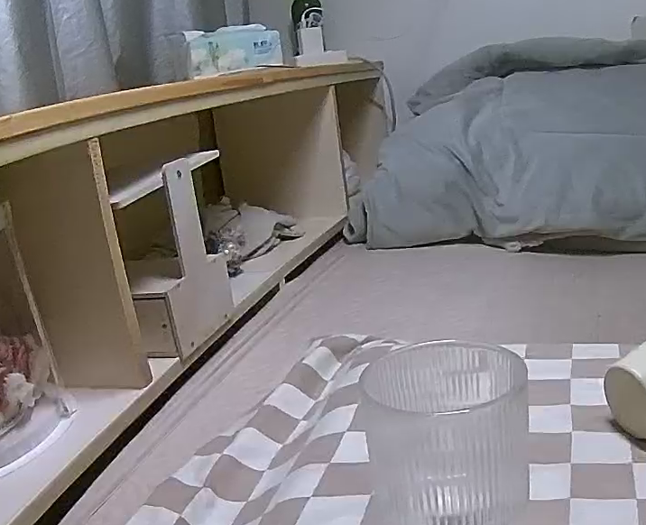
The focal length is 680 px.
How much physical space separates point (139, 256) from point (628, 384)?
0.59m

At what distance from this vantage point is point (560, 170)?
3.484 feet

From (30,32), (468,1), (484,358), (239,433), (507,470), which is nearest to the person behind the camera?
(507,470)

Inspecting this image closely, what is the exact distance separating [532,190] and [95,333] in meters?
0.73

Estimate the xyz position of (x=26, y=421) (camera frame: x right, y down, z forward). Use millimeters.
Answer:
(-283, 136, 577)

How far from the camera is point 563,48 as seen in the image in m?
1.29

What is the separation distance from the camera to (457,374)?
0.29 meters

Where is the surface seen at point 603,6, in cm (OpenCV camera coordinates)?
(58.3, -58.9, 132.1)

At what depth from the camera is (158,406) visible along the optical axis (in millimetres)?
666

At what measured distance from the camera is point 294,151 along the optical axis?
1279mm

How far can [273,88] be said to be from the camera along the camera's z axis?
3.230ft

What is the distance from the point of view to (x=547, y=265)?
100.8 cm

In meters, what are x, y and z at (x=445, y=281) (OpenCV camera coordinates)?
(0.174, 0.027, 0.954)

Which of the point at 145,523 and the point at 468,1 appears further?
the point at 468,1

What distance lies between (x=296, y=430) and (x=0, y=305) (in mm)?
309

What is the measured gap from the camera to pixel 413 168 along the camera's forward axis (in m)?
1.13

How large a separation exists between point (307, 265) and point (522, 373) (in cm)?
83.1

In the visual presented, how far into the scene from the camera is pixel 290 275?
1.04 metres

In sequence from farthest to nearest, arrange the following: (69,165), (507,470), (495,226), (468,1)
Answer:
1. (468,1)
2. (495,226)
3. (69,165)
4. (507,470)

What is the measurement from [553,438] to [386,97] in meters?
1.22

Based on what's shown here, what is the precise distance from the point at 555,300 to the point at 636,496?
529mm

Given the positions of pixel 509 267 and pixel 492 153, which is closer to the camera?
pixel 509 267

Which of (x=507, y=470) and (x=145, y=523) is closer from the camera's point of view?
(x=507, y=470)
